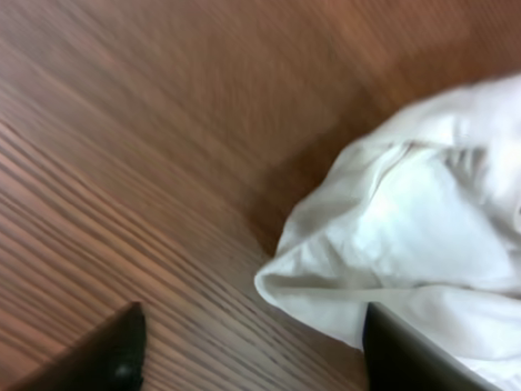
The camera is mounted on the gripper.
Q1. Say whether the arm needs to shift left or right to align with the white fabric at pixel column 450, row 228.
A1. right

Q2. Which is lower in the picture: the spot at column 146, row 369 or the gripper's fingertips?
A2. the spot at column 146, row 369

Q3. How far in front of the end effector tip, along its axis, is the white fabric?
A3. approximately 8.1 centimetres

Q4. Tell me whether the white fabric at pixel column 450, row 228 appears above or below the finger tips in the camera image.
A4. above

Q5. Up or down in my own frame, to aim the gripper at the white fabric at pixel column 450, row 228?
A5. down

